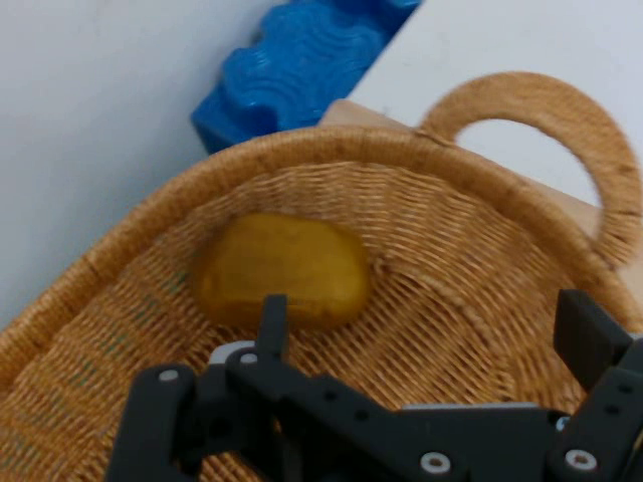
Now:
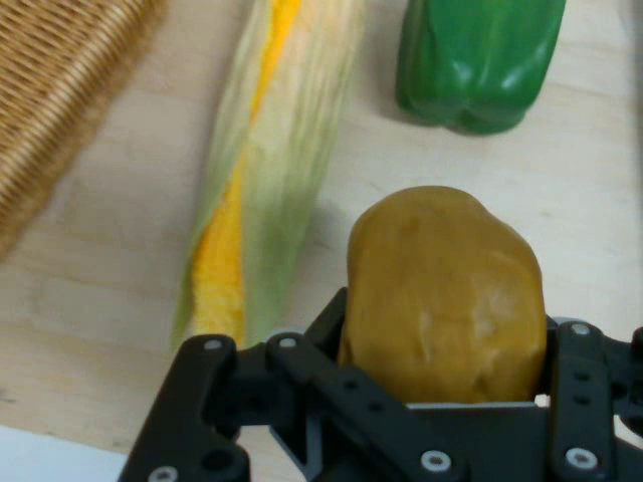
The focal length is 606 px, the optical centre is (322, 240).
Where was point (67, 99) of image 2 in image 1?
out of view
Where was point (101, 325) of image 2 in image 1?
out of view
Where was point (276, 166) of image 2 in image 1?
out of view
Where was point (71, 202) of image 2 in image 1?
out of view
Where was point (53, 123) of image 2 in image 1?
out of view
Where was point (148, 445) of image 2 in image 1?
on the gripper
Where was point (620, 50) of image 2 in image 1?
out of view
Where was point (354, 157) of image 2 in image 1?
out of view
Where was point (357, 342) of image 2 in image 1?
out of view
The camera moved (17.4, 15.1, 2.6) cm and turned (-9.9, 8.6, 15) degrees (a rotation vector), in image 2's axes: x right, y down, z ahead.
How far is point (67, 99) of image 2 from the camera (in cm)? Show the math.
In image 1: out of view, so can't triangulate
Depth ~ 27.5 cm
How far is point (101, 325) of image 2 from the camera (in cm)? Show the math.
In image 1: out of view, so can't triangulate
Depth ~ 28.1 cm
